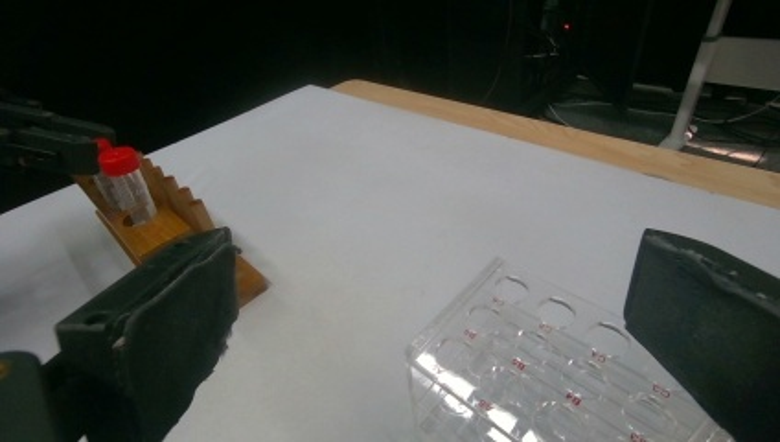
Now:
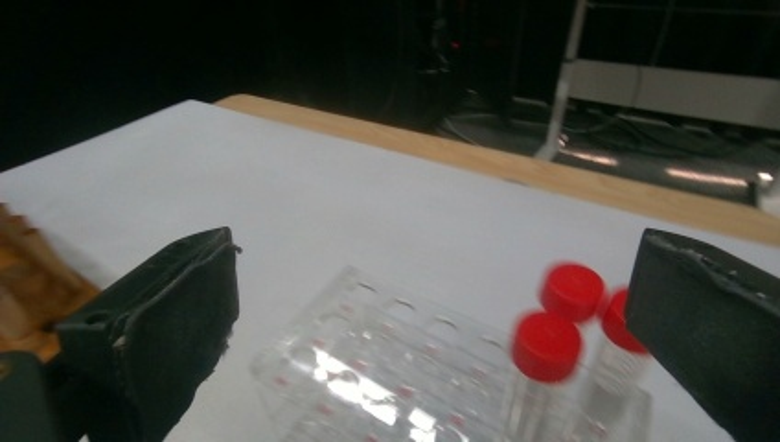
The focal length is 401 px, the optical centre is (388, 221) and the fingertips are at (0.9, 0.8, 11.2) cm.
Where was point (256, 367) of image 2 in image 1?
[410, 353]
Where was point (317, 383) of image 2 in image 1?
[470, 375]
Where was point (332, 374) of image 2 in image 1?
[484, 367]
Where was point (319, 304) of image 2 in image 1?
[467, 295]
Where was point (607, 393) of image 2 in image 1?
out of view
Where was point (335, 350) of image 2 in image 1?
[486, 342]
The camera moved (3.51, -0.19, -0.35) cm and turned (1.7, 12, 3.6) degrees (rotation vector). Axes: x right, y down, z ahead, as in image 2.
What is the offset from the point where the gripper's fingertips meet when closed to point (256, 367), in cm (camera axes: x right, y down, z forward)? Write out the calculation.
Same point in image 1: (410, 353)
Lens distortion: small
With the camera's turn undone = (410, 353) rotated by (-1.7, -12, -3.6) degrees = (334, 369)
Disparity in x = 334 − 256 = 78 px
Pixels from centre = 334 − 388 = -54 px
Depth = (focal length × move right − pixels from centre × move ahead) ÷ disparity = (401 × 3.51 − (-54) × (-0.35)) ÷ 78 = (1407.51 − 18.9) ÷ 78 = 1388.61 ÷ 78 = 17.8 cm
Right of the camera = (x − centre x) × depth ÷ focal length = (256 − 388) × 17.8 ÷ 401 = -5.9 cm
Down from the camera = (y − centre y) × depth ÷ focal length = (367 − 221) × 17.8 ÷ 401 = 6.5 cm
Offset = (right, down, depth) − fingertips = (-5.9, 6.5, 17.8) − (0.9, 0.8, 11.2) = (-6.8, 5.7, 6.6) cm
Is that point where the fingertips would close? no
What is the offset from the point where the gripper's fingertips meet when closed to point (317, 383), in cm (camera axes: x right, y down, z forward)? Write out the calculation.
Same point in image 1: (470, 375)
Lens distortion: small
With the camera's turn undone = (470, 375) rotated by (-1.7, -12, -3.6) degrees = (395, 382)
Disparity in x = 395 − 317 = 78 px
Pixels from centre = 395 − 388 = 7 px
Depth = (focal length × move right − pixels from centre × move ahead) ÷ disparity = (401 × 3.51 − 7 × (-0.35)) ÷ 78 = (1407.51 − (-2.45)) ÷ 78 = 1409.96 ÷ 78 = 18.1 cm
Right of the camera = (x − centre x) × depth ÷ focal length = (317 − 388) × 18.1 ÷ 401 = -3.2 cm
Down from the camera = (y − centre y) × depth ÷ focal length = (383 − 221) × 18.1 ÷ 401 = 7.3 cm
Offset = (right, down, depth) − fingertips = (-3.2, 7.3, 18.1) − (0.9, 0.8, 11.2) = (-4.1, 6.5, 6.9) cm
Is that point where the fingertips would close? no
